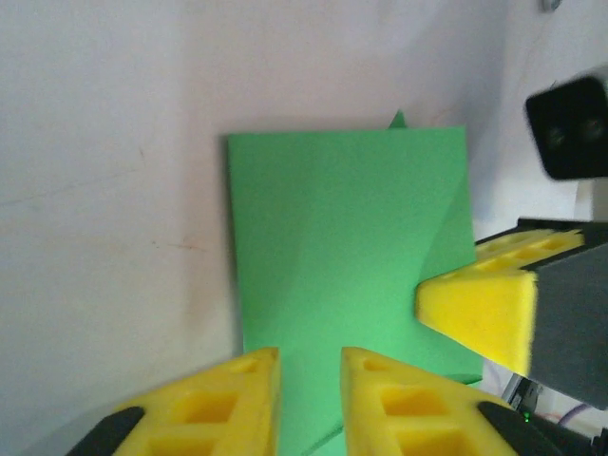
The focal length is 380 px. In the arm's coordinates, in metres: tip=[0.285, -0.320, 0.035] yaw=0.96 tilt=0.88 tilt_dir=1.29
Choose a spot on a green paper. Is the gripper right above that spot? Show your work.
Green paper: at (349, 218)
Spot straight below the gripper: (269, 346)
Offset right in the image ≈ 0.031 m
Offset up in the image ≈ 0.033 m
Image right, in the arm's axes = (cos(yaw), sin(yaw)) = (cos(0.96), sin(0.96)) = (0.574, 0.819)
Image up, in the arm's axes = (-sin(yaw), cos(yaw)) = (-0.819, 0.574)
Move = offset right * image right + offset up * image up = 0.031 * (0.574, 0.819) + 0.033 * (-0.819, 0.574) = (-0.009, 0.044) m
New position = tip + move = (0.285, -0.320) + (-0.009, 0.044) = (0.276, -0.276) m
Length of the move = sqrt((-0.009)^2 + 0.044^2) = 0.045 m
Lined up (within 0.02 m)? 0.045 >= 0.02, so no
